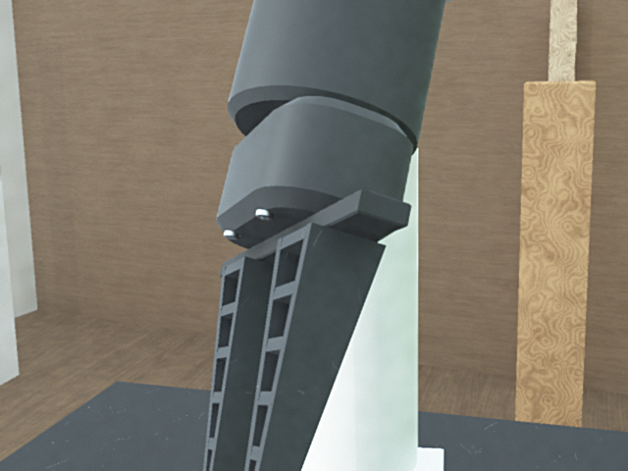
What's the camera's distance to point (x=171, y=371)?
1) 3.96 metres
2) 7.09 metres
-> 1) 3.96 metres
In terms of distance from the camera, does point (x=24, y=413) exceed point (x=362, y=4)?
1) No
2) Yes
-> 2) Yes
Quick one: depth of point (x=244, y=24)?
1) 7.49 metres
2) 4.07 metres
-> 2) 4.07 metres
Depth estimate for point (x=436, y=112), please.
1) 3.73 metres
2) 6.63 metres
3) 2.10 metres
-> 1) 3.73 metres
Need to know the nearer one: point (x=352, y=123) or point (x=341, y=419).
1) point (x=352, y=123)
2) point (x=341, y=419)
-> 1) point (x=352, y=123)
